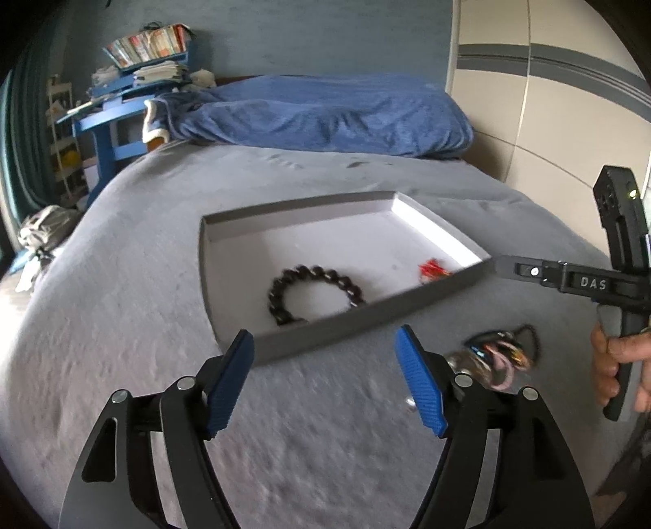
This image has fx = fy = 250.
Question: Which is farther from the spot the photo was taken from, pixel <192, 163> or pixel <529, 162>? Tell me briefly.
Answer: It's pixel <529, 162>.

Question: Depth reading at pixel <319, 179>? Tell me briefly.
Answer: The depth is 51cm.

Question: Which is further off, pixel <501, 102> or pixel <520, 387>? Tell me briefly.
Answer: It's pixel <501, 102>.

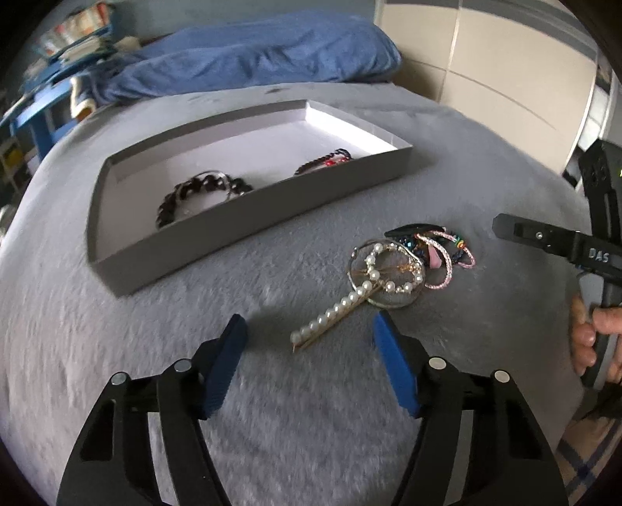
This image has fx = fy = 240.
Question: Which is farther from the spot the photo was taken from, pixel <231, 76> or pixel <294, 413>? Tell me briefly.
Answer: It's pixel <231, 76>.

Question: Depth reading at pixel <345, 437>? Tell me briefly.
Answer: The depth is 8cm.

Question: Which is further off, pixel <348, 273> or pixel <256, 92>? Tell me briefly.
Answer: It's pixel <256, 92>.

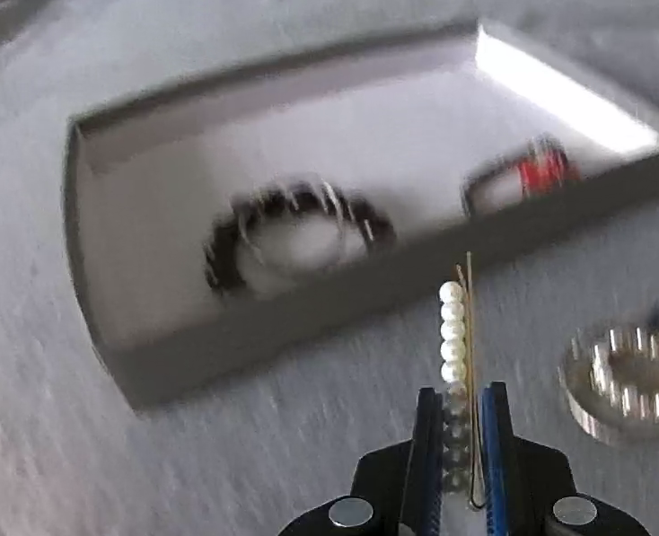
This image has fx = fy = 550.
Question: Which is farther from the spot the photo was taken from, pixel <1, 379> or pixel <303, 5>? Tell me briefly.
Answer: It's pixel <303, 5>.

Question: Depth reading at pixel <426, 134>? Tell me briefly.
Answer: The depth is 31cm.

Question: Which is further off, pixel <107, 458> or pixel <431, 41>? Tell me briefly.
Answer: It's pixel <431, 41>.

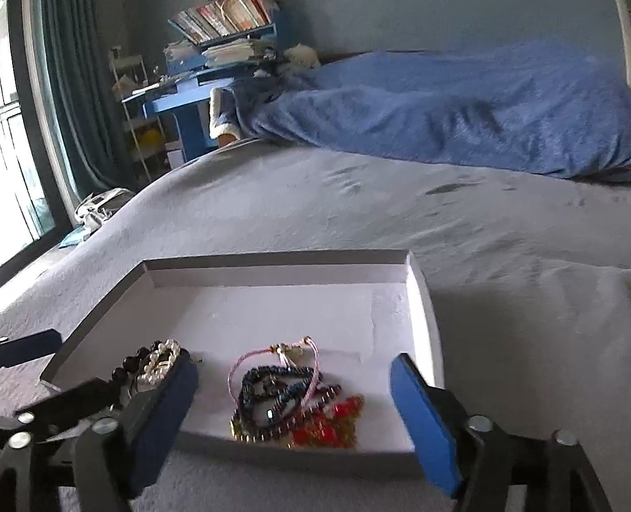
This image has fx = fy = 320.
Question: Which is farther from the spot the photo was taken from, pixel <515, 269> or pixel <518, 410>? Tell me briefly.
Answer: It's pixel <515, 269>.

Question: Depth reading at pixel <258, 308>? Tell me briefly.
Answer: The depth is 29cm.

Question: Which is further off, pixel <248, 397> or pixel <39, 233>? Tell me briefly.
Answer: It's pixel <39, 233>.

